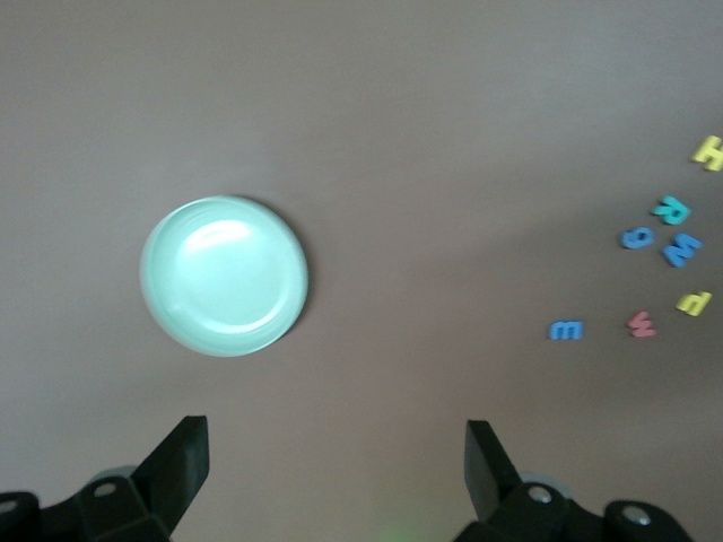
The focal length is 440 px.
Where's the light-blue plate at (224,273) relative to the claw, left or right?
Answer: Left.
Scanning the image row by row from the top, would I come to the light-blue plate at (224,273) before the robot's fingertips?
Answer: Yes.
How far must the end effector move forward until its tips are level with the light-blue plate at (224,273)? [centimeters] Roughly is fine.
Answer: 40 cm.
